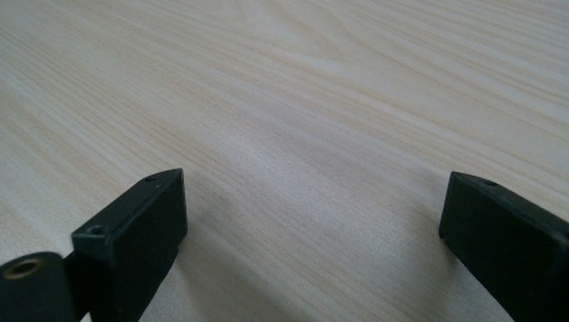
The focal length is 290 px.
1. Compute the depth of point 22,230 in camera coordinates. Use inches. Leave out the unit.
4.0
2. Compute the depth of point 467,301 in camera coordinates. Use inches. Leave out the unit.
3.6
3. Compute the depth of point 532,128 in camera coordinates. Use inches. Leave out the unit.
4.8
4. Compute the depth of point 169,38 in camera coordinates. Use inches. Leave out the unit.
5.8
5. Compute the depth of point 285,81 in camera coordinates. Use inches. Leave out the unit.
5.2
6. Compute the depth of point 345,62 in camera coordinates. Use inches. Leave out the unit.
5.5
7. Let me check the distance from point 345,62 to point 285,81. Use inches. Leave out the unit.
1.2
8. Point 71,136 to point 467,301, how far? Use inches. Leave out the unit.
6.2
